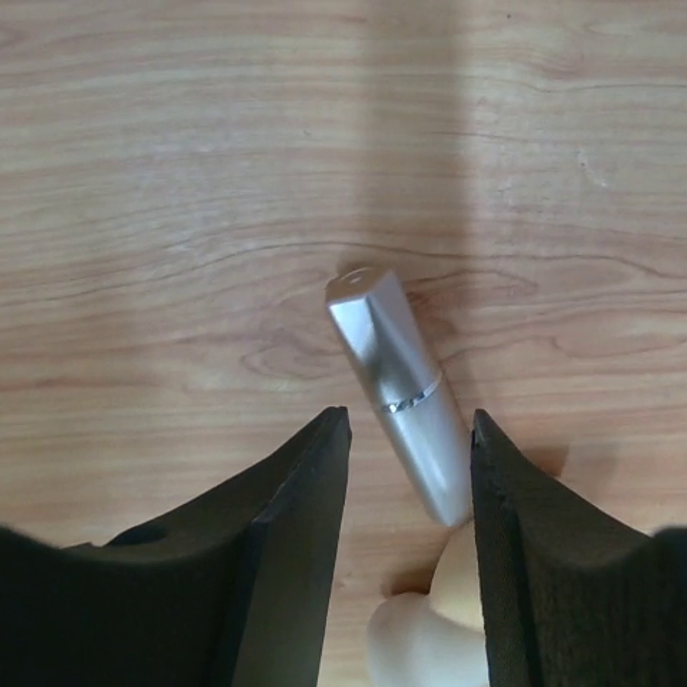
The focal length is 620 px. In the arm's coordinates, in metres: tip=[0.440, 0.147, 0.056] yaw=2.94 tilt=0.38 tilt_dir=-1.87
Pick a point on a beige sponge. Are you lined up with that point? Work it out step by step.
Beige sponge: at (444, 630)
Spot straight below the gripper: (404, 411)
Offset right in the picture ≈ 0.011 m
Offset up in the picture ≈ -0.087 m
Picture right, in the arm's axes = (cos(yaw), sin(yaw)) = (cos(2.94), sin(2.94)) = (-0.980, 0.200)
Picture up, in the arm's axes = (-sin(yaw), cos(yaw)) = (-0.200, -0.980)
Move = offset right * picture right + offset up * picture up = 0.011 * (-0.980, 0.200) + (-0.087) * (-0.200, -0.980) = (0.007, 0.087) m
Goal = tip + move = (0.440, 0.147) + (0.007, 0.087) = (0.447, 0.234) m
Length of the move = sqrt(0.007^2 + 0.087^2) = 0.087 m
Lined up (within 0.02 m)? 0.087 >= 0.02, so no
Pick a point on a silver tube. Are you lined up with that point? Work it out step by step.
Silver tube: at (401, 394)
Spot straight below the gripper: (404, 411)
Offset right in the picture ≈ -0.001 m
Offset up in the picture ≈ 0.006 m
Picture right, in the arm's axes = (cos(yaw), sin(yaw)) = (cos(2.94), sin(2.94)) = (-0.980, 0.200)
Picture up, in the arm's axes = (-sin(yaw), cos(yaw)) = (-0.200, -0.980)
Move = offset right * picture right + offset up * picture up = -0.001 * (-0.980, 0.200) + 0.006 * (-0.200, -0.980) = (0.000, -0.006) m
Goal = tip + move = (0.440, 0.147) + (0.000, -0.006) = (0.440, 0.141) m
Length of the move = sqrt(0.000^2 + (-0.006)^2) = 0.006 m
Lined up (within 0.02 m)? 0.006 < 0.02, so yes
